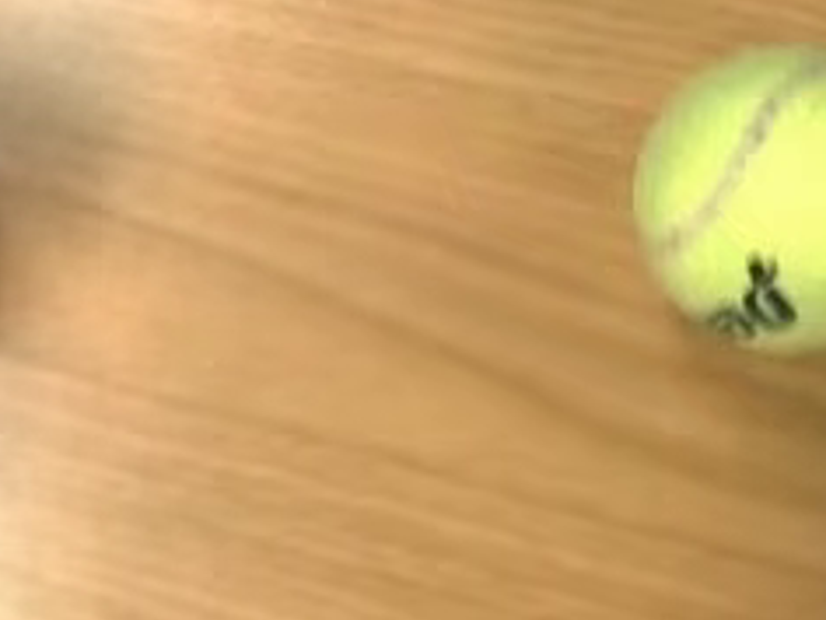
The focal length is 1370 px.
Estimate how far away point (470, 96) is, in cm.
33.2
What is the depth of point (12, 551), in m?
0.311
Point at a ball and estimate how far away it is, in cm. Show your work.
Location: (792, 190)
Edge pixels: (791, 47), (791, 352)
Apparent size = 352 - 47 = 305 px
True size ~ 6.1 cm
Distance = focal length * true size / apparent size = 1370 * 6.1 / 305 = 27.4 cm
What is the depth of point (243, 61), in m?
0.336
